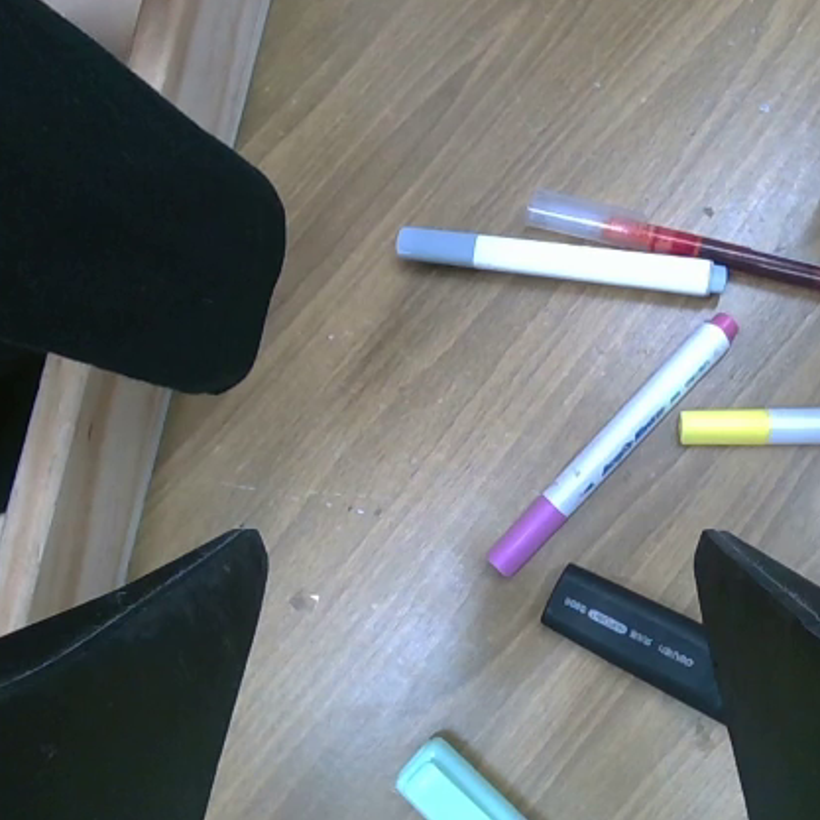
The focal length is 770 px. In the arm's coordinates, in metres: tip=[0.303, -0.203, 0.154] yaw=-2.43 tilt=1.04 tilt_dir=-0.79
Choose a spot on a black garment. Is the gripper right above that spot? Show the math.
Black garment: at (61, 215)
Spot straight below the gripper: (538, 562)
Gap right in the picture ≈ -0.077 m
Gap up in the picture ≈ 0.062 m
Picture right, in the arm's axes = (cos(yaw), sin(yaw)) = (cos(-2.43), sin(-2.43)) = (-0.757, -0.653)
Picture up, in the arm's axes = (-sin(yaw), cos(yaw)) = (0.653, -0.757)
Move = gap right * picture right + gap up * picture up = -0.077 * (-0.757, -0.653) + 0.062 * (0.653, -0.757) = (0.099, 0.003) m
Target = tip + move = (0.303, -0.203) + (0.099, 0.003) = (0.402, -0.200) m
Length of the move = sqrt(0.099^2 + 0.003^2) = 0.099 m
Lined up (within 0.02 m)? 0.099 >= 0.02, so no
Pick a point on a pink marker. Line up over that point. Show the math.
Pink marker: at (708, 343)
Spot straight below the gripper: (538, 562)
Gap right in the picture ≈ 0.062 m
Gap up in the picture ≈ 0.076 m
Picture right, in the arm's axes = (cos(yaw), sin(yaw)) = (cos(-2.43), sin(-2.43)) = (-0.757, -0.653)
Picture up, in the arm's axes = (-sin(yaw), cos(yaw)) = (0.653, -0.757)
Move = gap right * picture right + gap up * picture up = 0.062 * (-0.757, -0.653) + 0.076 * (0.653, -0.757) = (0.003, -0.098) m
Target = tip + move = (0.303, -0.203) + (0.003, -0.098) = (0.306, -0.301) m
Length of the move = sqrt(0.003^2 + (-0.098)^2) = 0.098 m
Lined up before the move (within 0.02 m)? 0.098 >= 0.02, so no
